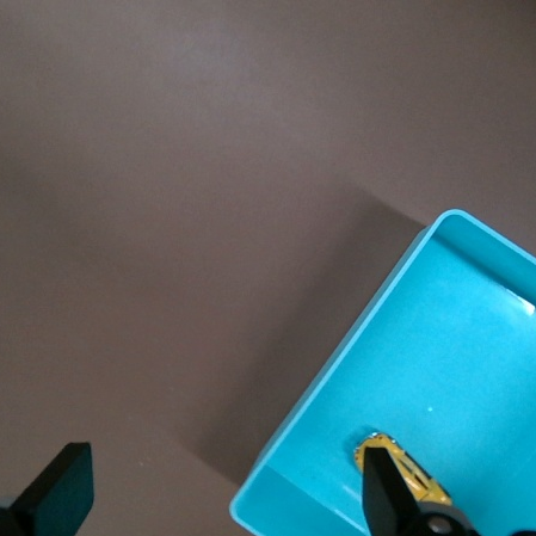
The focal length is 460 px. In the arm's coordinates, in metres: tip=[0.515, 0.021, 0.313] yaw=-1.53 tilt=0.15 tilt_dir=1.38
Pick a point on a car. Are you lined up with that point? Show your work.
Car: pixel (424, 482)
Spot straight below the gripper: (292, 321)
Error right in the picture ≈ 0.131 m
Error up in the picture ≈ -0.156 m
Picture right, in the arm's axes = (cos(yaw), sin(yaw)) = (cos(-1.53), sin(-1.53)) = (0.041, -0.999)
Picture up, in the arm's axes = (-sin(yaw), cos(yaw)) = (0.999, 0.041)
Move = error right × picture right + error up × picture up = 0.131 × (0.041, -0.999) + (-0.156) × (0.999, 0.041) = (-0.150, -0.137) m
Goal = tip + move = (0.515, 0.021) + (-0.150, -0.137) = (0.365, -0.116) m
Distance to move = √((-0.150)² + (-0.137)²) = 0.203 m
Lined up (within 0.02 m)? 0.203 ≥ 0.02, so no
